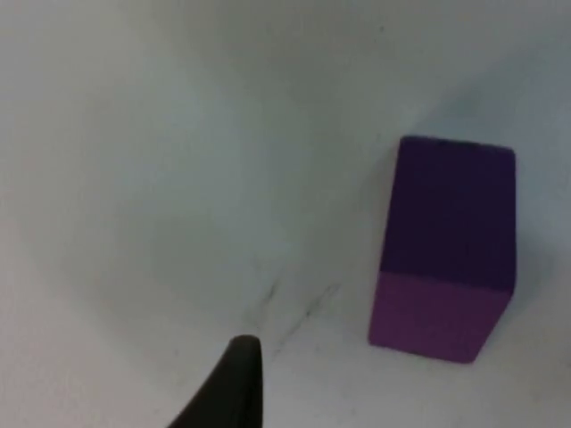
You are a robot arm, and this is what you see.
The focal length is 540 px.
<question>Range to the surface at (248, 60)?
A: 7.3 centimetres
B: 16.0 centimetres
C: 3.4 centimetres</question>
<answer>B</answer>
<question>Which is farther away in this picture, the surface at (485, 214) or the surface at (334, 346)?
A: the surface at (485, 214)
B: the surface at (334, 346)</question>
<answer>B</answer>
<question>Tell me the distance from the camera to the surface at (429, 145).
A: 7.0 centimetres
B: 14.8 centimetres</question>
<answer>B</answer>
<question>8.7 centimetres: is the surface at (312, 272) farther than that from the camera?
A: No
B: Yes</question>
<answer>B</answer>
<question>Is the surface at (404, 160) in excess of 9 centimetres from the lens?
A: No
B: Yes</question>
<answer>B</answer>
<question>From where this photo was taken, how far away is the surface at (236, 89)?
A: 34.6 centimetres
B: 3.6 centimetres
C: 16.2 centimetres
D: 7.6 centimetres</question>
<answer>C</answer>
